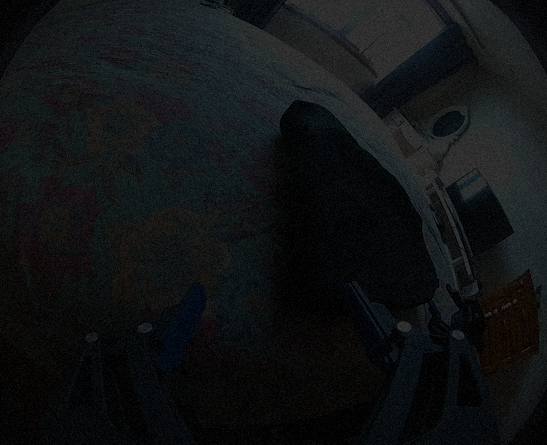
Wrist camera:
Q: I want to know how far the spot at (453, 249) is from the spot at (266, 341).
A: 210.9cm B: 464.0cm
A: A
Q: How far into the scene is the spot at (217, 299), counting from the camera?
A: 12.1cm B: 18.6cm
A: A
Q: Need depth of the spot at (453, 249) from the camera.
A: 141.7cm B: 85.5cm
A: A
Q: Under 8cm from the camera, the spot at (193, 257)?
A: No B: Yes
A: A
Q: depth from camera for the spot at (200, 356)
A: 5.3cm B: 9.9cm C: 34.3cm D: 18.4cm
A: B
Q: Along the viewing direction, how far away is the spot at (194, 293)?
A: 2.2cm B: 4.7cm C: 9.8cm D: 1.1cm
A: C
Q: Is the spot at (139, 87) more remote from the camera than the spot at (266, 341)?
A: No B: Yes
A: B
